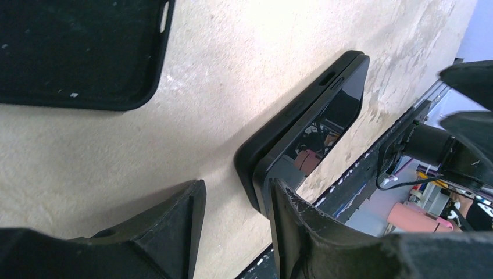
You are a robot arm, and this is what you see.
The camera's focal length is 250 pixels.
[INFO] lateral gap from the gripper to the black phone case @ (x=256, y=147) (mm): right: 11
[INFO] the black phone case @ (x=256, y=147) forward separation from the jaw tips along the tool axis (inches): 0.9
